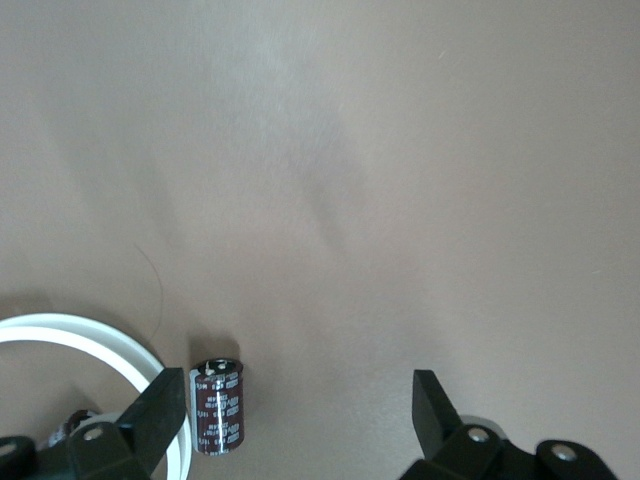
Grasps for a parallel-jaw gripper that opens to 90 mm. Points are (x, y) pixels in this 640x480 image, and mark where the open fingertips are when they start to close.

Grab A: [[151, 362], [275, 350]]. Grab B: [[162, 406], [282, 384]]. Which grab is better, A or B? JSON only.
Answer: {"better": "B", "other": "blocked"}

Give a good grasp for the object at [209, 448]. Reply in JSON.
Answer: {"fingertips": [[180, 399], [263, 396]]}

